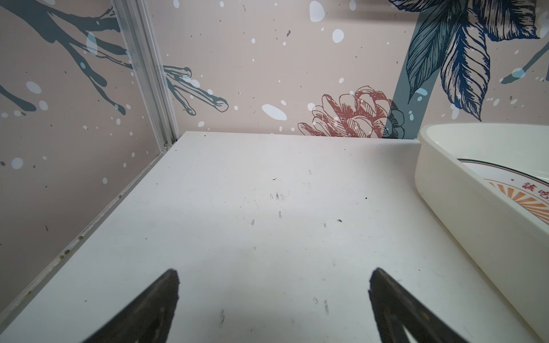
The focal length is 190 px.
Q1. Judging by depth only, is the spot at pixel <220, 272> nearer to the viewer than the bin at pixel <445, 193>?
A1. yes

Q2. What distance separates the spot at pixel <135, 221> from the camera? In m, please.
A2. 0.259 m

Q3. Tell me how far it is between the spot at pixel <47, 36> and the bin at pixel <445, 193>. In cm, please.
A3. 54.4 cm

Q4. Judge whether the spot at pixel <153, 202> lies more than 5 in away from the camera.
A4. yes

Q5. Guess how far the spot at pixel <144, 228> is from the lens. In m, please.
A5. 0.252 m

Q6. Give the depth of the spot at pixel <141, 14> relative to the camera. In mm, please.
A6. 370 mm

